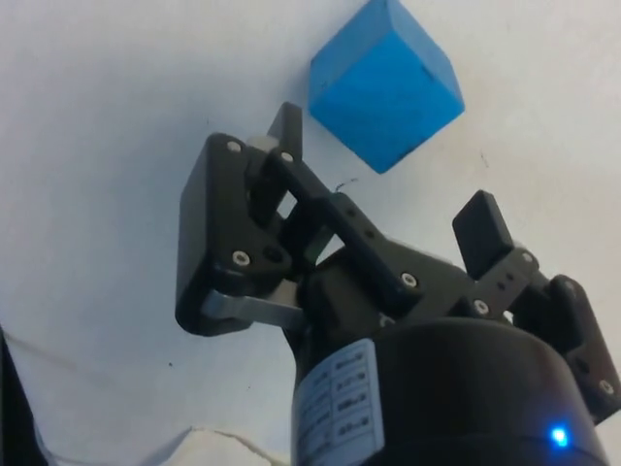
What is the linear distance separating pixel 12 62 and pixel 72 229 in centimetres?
10.9

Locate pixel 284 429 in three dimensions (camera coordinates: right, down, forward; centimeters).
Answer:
(-2.4, 16.1, 51.3)

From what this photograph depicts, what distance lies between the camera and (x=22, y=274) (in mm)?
396

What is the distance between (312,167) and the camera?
1.095 feet

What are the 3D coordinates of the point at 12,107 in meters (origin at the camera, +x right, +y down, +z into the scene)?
(-0.158, -0.072, 0.313)

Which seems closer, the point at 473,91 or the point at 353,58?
the point at 353,58

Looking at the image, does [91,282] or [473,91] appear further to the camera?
[91,282]

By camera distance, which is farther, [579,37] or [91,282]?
[91,282]

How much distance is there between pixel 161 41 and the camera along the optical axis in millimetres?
288

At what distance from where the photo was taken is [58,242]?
1.234 feet

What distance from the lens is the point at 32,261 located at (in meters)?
0.388

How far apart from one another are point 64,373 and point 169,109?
261 mm

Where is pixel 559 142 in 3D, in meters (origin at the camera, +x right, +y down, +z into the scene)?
(0.132, -0.054, 0.319)

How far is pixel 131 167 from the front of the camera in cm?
33.7

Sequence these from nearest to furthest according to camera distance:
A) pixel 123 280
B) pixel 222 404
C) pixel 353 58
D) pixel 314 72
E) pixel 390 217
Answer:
pixel 353 58
pixel 314 72
pixel 390 217
pixel 123 280
pixel 222 404

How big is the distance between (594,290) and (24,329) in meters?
0.398

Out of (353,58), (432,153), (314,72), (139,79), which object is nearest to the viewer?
(353,58)

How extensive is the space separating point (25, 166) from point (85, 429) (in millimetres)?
278

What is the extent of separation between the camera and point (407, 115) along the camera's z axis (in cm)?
25.3

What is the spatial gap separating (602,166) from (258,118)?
190 mm

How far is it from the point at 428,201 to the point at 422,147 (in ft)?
0.125

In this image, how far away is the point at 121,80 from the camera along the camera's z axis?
0.302 meters

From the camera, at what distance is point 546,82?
0.297 metres
